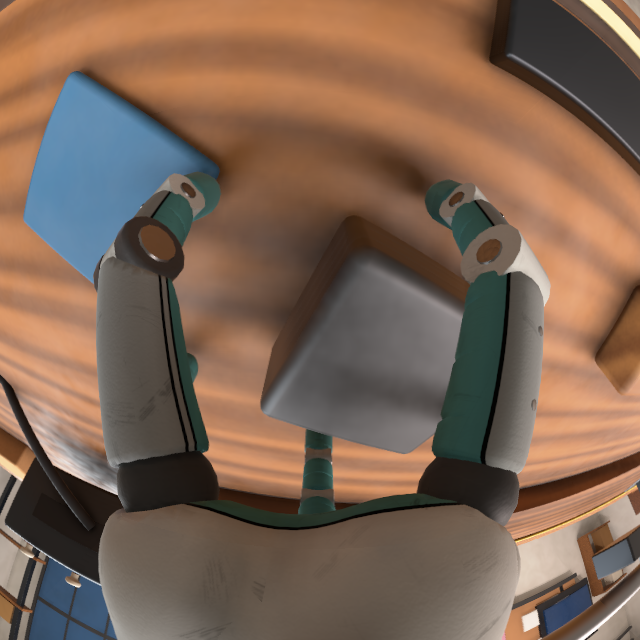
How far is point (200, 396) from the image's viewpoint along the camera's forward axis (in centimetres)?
19.5

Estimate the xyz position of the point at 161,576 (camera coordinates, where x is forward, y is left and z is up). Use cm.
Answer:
(2.2, 2.0, -3.2)

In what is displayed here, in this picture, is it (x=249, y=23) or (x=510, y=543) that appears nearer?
(x=510, y=543)

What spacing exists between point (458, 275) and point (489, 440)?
0.387 ft

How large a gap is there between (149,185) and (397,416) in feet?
0.501

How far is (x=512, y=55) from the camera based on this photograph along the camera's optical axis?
0.062 metres

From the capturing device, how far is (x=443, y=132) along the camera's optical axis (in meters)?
0.100

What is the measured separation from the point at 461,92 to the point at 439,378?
124 mm

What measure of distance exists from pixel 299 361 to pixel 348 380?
0.021m

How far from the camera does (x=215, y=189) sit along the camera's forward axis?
0.098 metres

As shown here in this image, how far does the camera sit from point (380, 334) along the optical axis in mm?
98

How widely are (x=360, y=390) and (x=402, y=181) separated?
91 mm

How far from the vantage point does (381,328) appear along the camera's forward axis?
0.317 ft

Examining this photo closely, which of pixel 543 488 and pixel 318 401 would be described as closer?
pixel 318 401

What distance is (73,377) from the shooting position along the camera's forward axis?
0.644ft

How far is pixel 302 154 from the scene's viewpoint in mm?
109

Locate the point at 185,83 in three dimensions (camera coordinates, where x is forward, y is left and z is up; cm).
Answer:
(8.7, 5.8, 10.2)

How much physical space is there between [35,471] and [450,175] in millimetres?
556

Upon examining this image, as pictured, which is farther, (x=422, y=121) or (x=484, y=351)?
(x=422, y=121)

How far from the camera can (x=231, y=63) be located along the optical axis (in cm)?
8.4

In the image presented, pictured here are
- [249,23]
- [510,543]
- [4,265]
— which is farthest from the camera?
[4,265]

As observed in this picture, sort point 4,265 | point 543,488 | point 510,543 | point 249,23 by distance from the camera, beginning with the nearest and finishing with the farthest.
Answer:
1. point 510,543
2. point 249,23
3. point 4,265
4. point 543,488

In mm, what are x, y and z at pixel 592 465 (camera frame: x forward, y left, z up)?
(333, -523, -279)
